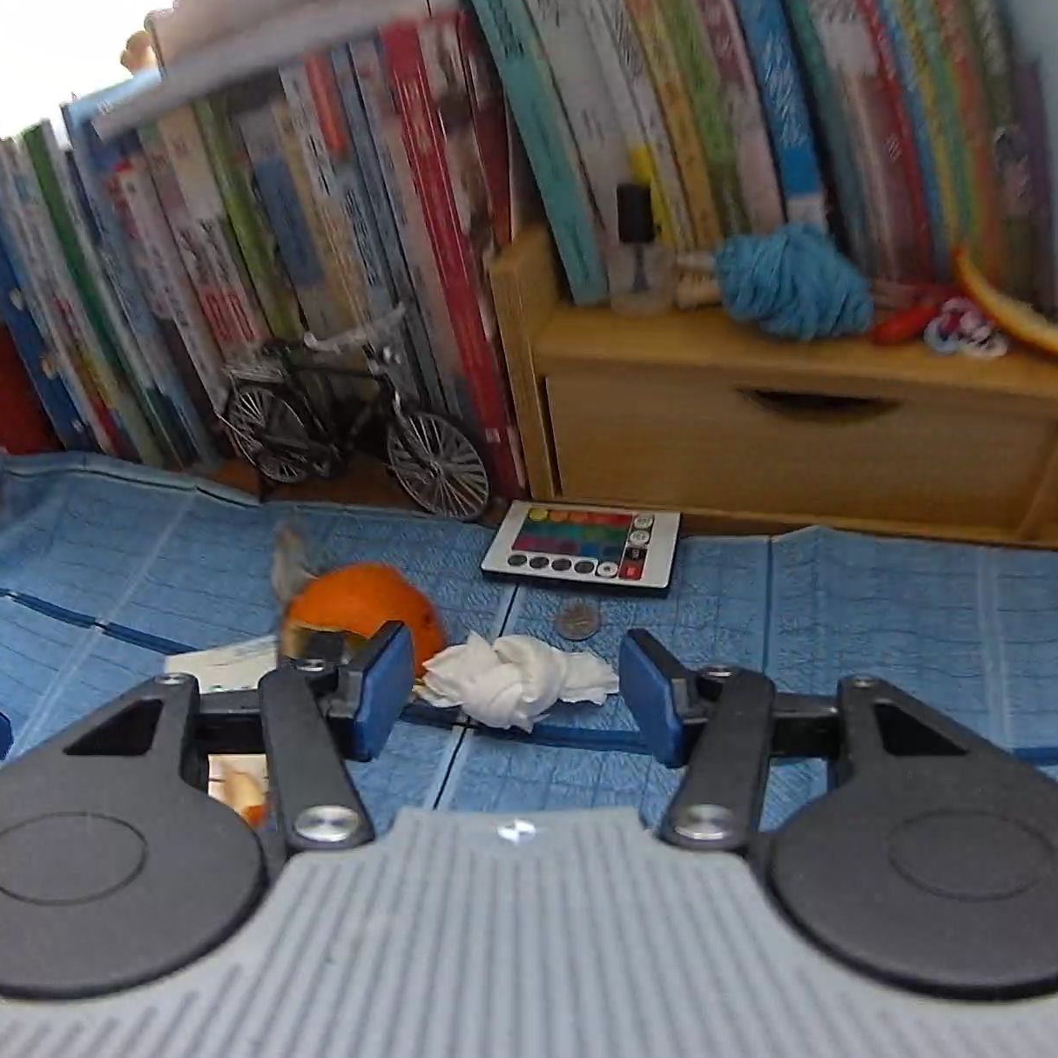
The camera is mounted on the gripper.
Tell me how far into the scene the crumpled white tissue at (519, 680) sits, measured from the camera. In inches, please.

It's roughly 9.0 in from the lens.

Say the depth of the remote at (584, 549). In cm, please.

That's 29.4 cm.

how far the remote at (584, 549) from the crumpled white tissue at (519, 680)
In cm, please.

The distance is about 8.3 cm.

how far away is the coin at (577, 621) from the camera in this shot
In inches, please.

Depth: 10.7 in.

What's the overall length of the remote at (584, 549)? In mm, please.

close to 85 mm

